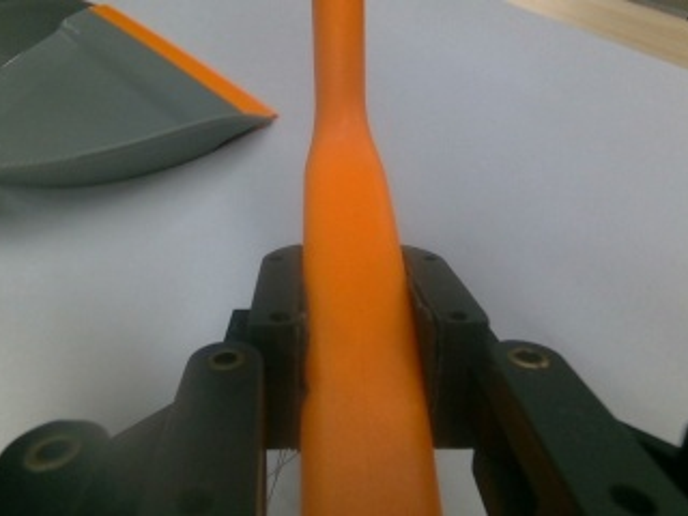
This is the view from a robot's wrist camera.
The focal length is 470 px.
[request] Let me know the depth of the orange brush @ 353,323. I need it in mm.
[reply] Roughly 82 millimetres from the viewpoint.
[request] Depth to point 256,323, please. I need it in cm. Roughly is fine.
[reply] 8 centimetres from the camera.
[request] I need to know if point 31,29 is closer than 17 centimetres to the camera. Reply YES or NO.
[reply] NO
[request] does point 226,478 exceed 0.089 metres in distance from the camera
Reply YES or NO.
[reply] NO
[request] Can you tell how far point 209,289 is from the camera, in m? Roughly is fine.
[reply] I'd say 0.18 metres.
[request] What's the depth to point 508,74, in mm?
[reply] Somewhere near 263 millimetres.
